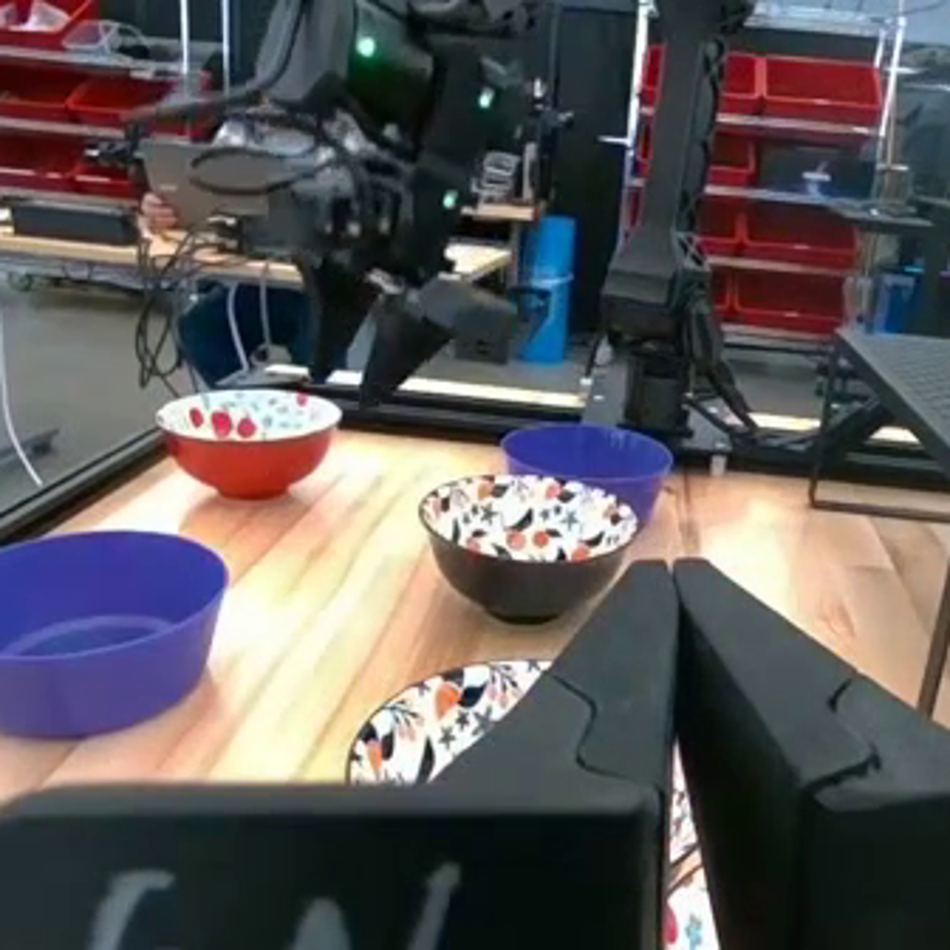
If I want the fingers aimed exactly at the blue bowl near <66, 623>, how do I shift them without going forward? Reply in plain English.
Correction is 26.5 cm left and 17.3 cm down.
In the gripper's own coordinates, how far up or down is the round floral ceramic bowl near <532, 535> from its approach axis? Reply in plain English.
Shift 17.7 cm down.
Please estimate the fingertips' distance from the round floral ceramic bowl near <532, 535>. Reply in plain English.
That's about 43.7 cm.
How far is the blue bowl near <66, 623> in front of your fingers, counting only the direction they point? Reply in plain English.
Around 28.6 cm to go.
